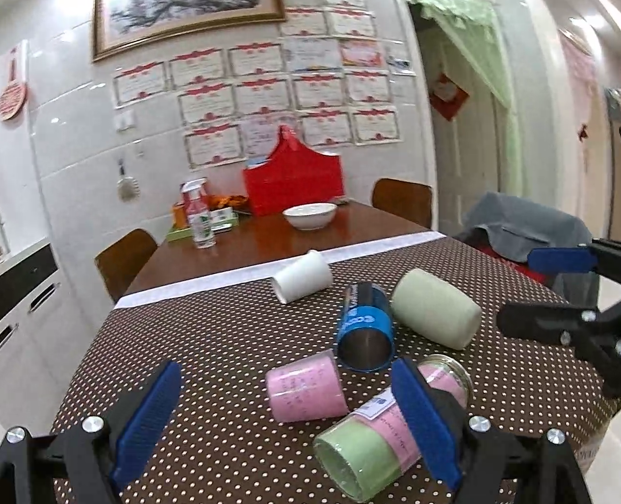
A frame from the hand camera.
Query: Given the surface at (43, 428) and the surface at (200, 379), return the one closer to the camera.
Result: Of the surface at (200, 379) and the surface at (43, 428), the one nearer the lens is the surface at (200, 379).
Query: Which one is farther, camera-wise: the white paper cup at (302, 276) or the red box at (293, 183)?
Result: When the white paper cup at (302, 276) and the red box at (293, 183) are compared by camera distance, the farther is the red box.
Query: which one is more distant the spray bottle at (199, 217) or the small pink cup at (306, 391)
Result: Of the spray bottle at (199, 217) and the small pink cup at (306, 391), the camera is farther from the spray bottle.
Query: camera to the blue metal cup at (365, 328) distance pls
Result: The depth of the blue metal cup at (365, 328) is 31.1cm.
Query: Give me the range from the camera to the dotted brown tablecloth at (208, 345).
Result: In this image, the depth of the dotted brown tablecloth at (208, 345) is roughly 41.6cm.
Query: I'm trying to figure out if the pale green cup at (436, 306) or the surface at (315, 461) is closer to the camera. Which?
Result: Between the pale green cup at (436, 306) and the surface at (315, 461), the one closer to the camera is the surface at (315, 461).
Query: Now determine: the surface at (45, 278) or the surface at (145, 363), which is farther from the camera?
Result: Measured from the camera, the farther of the surface at (45, 278) and the surface at (145, 363) is the surface at (45, 278).
